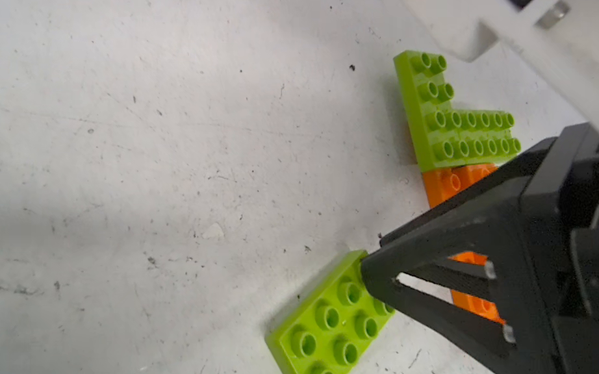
What's the range from the camera to point (418,179)?
1: 264 millimeters 2: 409 millimeters 3: 171 millimeters 4: 110 millimeters
-> 1: 264 millimeters
how far away is point (195,370) from the camera in this shot
1: 82 millimeters 2: 151 millimeters 3: 44 millimeters 4: 24 millimeters
-> 2: 151 millimeters
If you measured straight from point (87,123) to point (481,350) with a ruler, what would you get?
1: 328 millimeters 2: 34 millimeters 3: 73 millimeters 4: 155 millimeters
-> 4: 155 millimeters
